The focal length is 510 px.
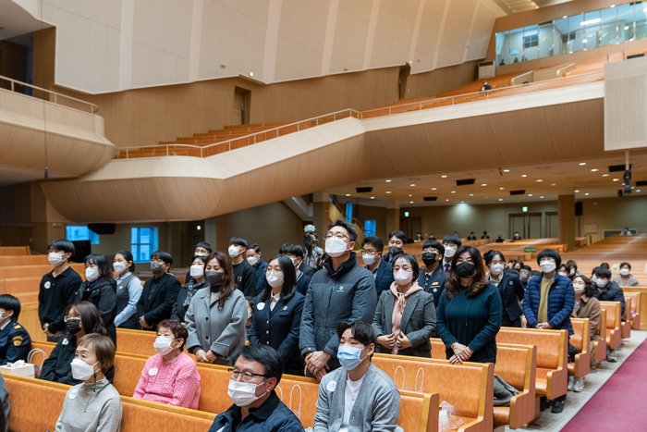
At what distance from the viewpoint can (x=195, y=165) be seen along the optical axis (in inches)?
502

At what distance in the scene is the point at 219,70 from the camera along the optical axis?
55.7 ft

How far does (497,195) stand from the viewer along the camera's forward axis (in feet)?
90.4

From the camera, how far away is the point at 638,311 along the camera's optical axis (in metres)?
10.5

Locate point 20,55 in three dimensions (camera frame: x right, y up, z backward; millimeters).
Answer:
(-8510, 4521, -14266)

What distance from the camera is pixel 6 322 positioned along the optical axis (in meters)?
4.42

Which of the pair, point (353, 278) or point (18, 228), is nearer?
point (353, 278)

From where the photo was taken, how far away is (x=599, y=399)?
555 centimetres

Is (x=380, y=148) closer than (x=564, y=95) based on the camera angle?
No

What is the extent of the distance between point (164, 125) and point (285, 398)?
14837 millimetres

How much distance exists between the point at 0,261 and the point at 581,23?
27.8m

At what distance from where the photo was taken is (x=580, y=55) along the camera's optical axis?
85.9ft

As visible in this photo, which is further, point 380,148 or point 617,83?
point 380,148

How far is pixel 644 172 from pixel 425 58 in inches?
435

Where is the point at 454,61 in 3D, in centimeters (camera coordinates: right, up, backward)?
(701, 828, -2720)

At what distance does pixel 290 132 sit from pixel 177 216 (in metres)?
4.10

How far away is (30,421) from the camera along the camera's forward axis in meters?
3.57

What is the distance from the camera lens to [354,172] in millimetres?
17594

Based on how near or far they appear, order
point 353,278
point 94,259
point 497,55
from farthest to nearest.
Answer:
point 497,55 → point 94,259 → point 353,278

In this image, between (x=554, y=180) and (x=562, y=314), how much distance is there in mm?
17450

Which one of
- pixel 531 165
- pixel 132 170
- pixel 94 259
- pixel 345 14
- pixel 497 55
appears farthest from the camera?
pixel 497 55

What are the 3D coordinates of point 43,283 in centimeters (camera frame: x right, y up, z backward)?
(-274, -66, -496)

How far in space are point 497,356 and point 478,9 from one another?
86.4 feet
